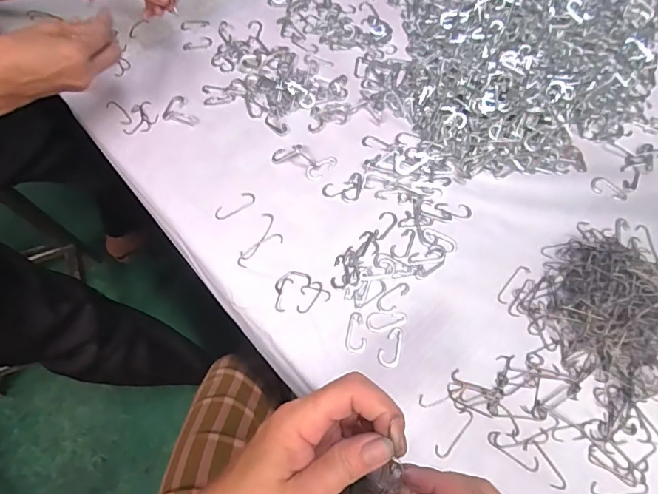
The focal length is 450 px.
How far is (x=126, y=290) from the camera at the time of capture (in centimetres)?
126.8

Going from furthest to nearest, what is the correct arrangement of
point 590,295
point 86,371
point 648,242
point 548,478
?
point 86,371 > point 648,242 > point 590,295 > point 548,478

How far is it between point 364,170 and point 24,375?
3.703ft

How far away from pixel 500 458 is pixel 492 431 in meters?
0.021

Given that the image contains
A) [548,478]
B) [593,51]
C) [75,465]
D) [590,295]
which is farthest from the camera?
[75,465]

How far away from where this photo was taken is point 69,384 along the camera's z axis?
1145 mm

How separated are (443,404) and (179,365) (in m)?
0.696

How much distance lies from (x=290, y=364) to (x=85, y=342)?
0.529m

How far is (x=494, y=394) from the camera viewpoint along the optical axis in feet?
1.253

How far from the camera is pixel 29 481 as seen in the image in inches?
40.98

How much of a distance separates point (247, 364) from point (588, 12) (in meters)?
0.639

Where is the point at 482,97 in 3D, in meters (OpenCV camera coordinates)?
(0.166, -0.161, 0.488)

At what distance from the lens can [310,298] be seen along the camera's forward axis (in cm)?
42.3

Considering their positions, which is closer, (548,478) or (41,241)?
(548,478)

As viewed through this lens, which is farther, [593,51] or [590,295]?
[593,51]

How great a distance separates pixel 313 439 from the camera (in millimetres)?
239

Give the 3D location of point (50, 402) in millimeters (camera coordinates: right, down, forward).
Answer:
(-691, 386, 1121)

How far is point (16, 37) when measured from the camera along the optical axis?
38.0 centimetres

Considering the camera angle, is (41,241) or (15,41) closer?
(15,41)

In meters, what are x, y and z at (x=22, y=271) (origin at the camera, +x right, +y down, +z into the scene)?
(-0.448, 0.036, 0.661)

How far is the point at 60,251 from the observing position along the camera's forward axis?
115.6 cm

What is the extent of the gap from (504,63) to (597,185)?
0.164 metres

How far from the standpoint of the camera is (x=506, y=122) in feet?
1.570
